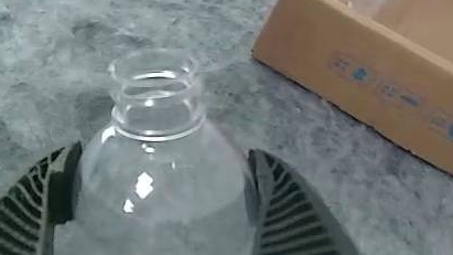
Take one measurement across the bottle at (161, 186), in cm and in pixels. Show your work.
Real size ~ 4.2 cm
Edge pixels: (76, 186), (254, 186)
Size in the image = 254 - 76 = 178 px
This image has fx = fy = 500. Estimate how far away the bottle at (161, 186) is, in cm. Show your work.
Depth = focal length * real size / size in the image = 500 * 4.2 / 178 = 11.8 cm
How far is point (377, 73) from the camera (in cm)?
22.0
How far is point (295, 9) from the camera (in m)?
0.226
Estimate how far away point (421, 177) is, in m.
0.241
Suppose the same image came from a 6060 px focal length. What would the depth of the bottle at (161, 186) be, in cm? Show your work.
Depth = focal length * real size / size in the image = 6060 * 4.2 / 178 = 143.0 cm
